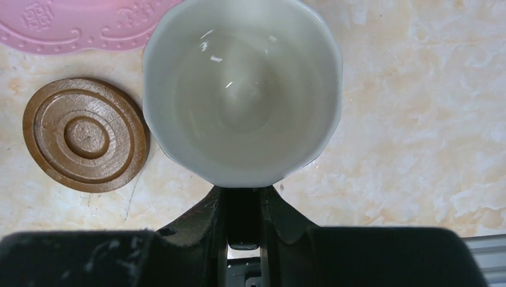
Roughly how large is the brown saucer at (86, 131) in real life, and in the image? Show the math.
Actual size ≈ 11.1 cm
Opposite edges: (24, 135), (148, 135)
Apparent size = 148 − 24 = 124 px
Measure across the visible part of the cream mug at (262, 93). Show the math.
Actual size ≈ 8.1 cm
Opposite edges: (144, 93), (341, 93)
Apparent size = 341 − 144 = 197 px
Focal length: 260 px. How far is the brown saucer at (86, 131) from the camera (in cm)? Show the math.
Distance from the camera = focal length × actual size / apparent size = 260 × 11.1 / 124 = 23.3 cm
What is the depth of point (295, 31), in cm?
11.1
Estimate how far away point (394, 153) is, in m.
0.260
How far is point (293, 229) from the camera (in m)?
0.074
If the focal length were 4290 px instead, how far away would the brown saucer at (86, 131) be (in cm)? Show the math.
Distance from the camera = focal length × actual size / apparent size = 4290 × 11.1 / 124 = 384.0 cm
